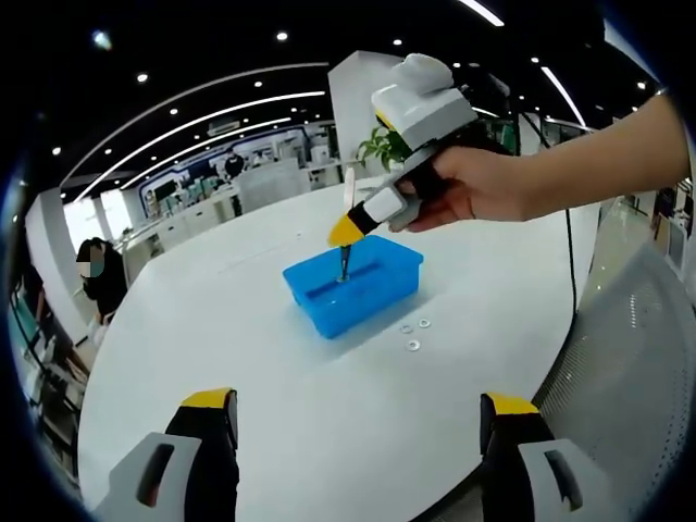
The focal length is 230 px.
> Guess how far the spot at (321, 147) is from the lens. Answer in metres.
2.783m
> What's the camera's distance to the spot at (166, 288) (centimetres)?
46.5cm
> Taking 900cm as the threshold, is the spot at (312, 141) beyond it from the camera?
no
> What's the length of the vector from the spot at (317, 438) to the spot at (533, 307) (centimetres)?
31.9cm
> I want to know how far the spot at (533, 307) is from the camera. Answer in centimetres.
26.1cm
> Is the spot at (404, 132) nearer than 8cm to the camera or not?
no
